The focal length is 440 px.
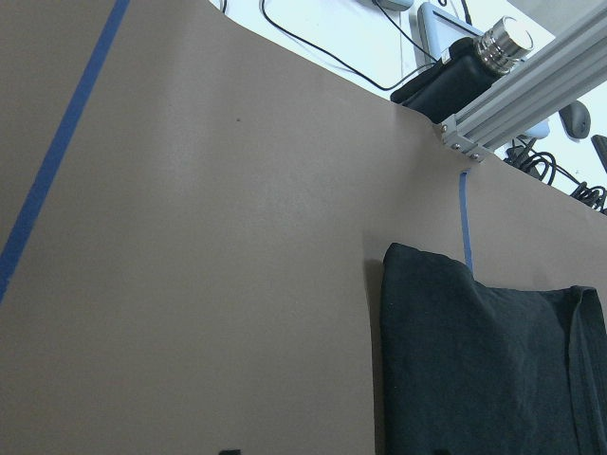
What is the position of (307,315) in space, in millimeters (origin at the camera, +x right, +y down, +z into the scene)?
(3, 69, 355)

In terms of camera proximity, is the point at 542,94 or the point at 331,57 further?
the point at 331,57

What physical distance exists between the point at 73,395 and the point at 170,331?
0.067 m

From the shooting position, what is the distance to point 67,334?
267 millimetres

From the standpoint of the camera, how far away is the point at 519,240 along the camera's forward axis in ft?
1.781

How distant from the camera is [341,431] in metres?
0.331

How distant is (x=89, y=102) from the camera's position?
1.085 feet

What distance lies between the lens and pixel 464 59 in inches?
19.62

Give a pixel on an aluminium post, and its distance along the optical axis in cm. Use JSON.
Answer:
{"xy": [512, 96], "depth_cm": 45.9}

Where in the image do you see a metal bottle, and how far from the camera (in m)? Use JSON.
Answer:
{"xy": [505, 39], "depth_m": 0.469}

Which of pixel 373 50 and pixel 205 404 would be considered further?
pixel 373 50

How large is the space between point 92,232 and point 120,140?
0.078m

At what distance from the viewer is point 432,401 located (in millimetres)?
375

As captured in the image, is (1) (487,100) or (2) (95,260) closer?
(2) (95,260)

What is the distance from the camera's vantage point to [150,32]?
383 mm

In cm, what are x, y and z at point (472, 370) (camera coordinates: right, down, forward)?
(15.9, 13.2, 41.5)

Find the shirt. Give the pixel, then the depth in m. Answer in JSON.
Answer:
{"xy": [483, 371], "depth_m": 0.420}

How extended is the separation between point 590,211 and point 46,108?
71.5 centimetres

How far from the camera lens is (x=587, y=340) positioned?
52.3cm

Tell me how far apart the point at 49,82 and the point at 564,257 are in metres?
0.608
